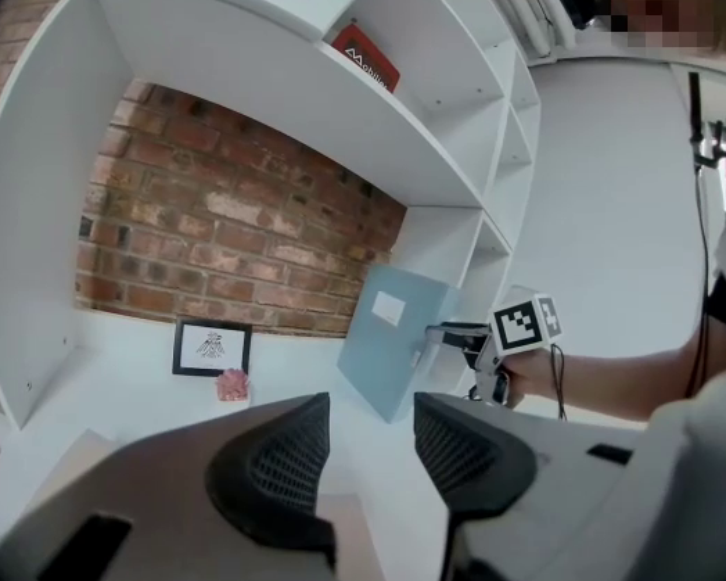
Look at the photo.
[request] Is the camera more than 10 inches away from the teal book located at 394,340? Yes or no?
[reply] yes
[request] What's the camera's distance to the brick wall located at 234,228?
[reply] 16.4 inches
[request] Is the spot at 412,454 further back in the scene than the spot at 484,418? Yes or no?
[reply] yes
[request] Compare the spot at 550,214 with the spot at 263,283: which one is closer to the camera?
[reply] the spot at 263,283
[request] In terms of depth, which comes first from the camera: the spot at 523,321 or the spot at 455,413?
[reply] the spot at 455,413
